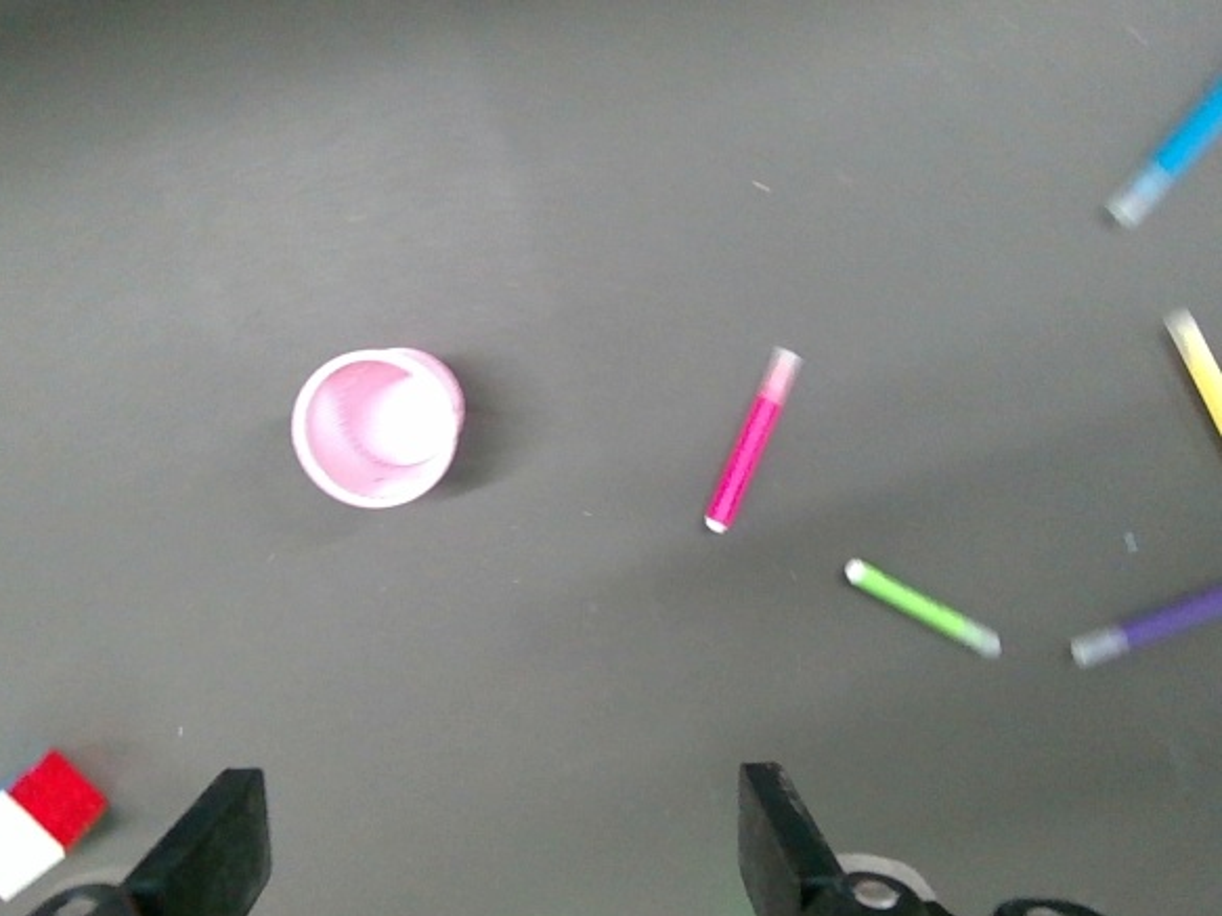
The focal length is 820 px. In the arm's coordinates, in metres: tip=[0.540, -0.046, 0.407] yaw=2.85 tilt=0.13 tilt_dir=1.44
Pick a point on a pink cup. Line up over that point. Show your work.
Pink cup: at (376, 420)
Going straight down, the gripper lands at: (531, 475)
Gap right in the picture ≈ -0.104 m
Gap up in the picture ≈ 0.042 m
Picture right, in the arm's axes = (cos(yaw), sin(yaw)) = (cos(2.85), sin(2.85)) = (-0.958, 0.287)
Picture up, in the arm's axes = (-sin(yaw), cos(yaw)) = (-0.287, -0.958)
Move = gap right · picture right + gap up · picture up = -0.104 · (-0.958, 0.287) + 0.042 · (-0.287, -0.958) = (0.088, -0.070) m
Goal = tip + move = (0.540, -0.046) + (0.088, -0.070) = (0.628, -0.116) m
Distance to move = √(0.088² + (-0.070)²) = 0.112 m
Already lined up (within 0.02 m)? 0.112 ≥ 0.02, so no
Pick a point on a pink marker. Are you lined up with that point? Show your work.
Pink marker: at (768, 403)
Going straight down, the gripper lands at: (531, 475)
Gap right in the picture ≈ 0.164 m
Gap up in the picture ≈ 0.048 m
Picture right, in the arm's axes = (cos(yaw), sin(yaw)) = (cos(2.85), sin(2.85)) = (-0.958, 0.287)
Picture up, in the arm's axes = (-sin(yaw), cos(yaw)) = (-0.287, -0.958)
Move = gap right · picture right + gap up · picture up = 0.164 · (-0.958, 0.287) + 0.048 · (-0.287, -0.958) = (-0.171, 0.001) m
Goal = tip + move = (0.540, -0.046) + (-0.171, 0.001) = (0.369, -0.045) m
Distance to move = √((-0.171)² + 0.001²) = 0.171 m
Lined up (within 0.02 m)? 0.171 ≥ 0.02, so no
